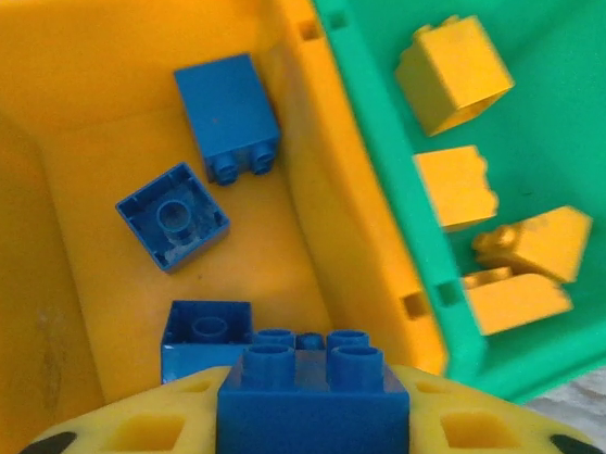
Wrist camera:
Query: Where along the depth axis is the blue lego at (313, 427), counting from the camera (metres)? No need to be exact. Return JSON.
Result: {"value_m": 0.07}
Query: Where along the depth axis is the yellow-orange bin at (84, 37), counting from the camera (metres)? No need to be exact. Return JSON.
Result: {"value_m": 0.14}
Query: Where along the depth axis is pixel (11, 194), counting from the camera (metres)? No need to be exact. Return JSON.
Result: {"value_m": 0.14}
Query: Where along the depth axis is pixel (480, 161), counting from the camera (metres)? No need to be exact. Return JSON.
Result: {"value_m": 0.18}
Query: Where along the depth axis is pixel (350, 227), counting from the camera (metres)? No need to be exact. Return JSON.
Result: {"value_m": 0.13}
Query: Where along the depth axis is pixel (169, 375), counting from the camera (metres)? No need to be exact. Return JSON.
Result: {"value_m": 0.14}
